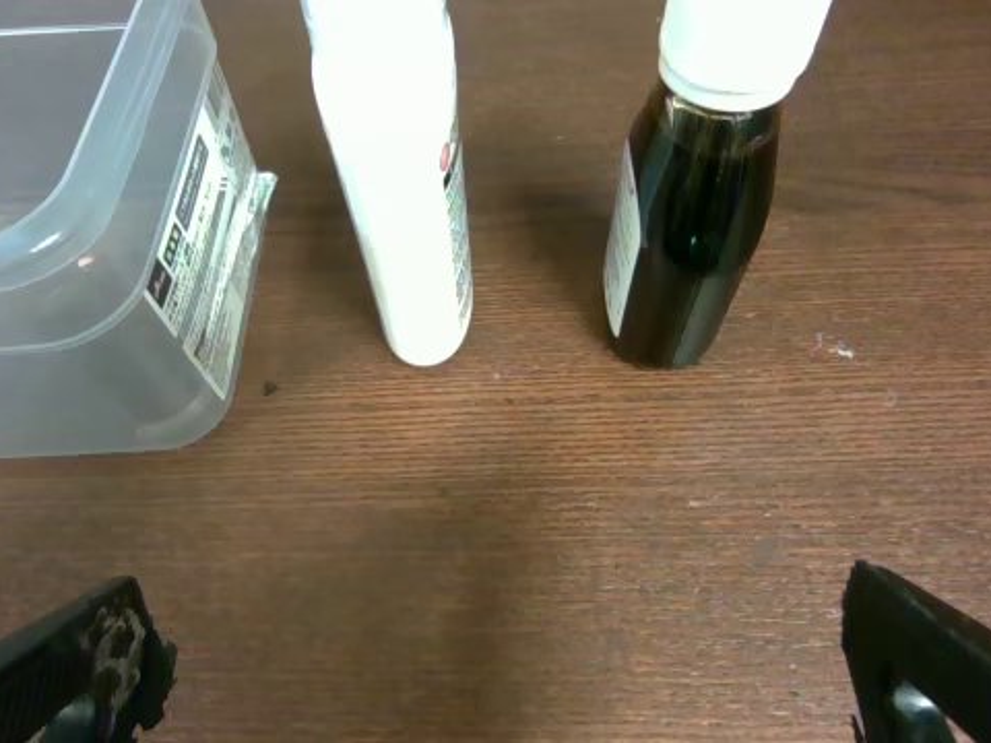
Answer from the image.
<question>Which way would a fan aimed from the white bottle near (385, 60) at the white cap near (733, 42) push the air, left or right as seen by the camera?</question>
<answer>right</answer>
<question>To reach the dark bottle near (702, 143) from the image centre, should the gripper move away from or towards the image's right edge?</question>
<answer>towards</answer>
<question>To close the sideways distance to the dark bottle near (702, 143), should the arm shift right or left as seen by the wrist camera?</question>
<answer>right</answer>
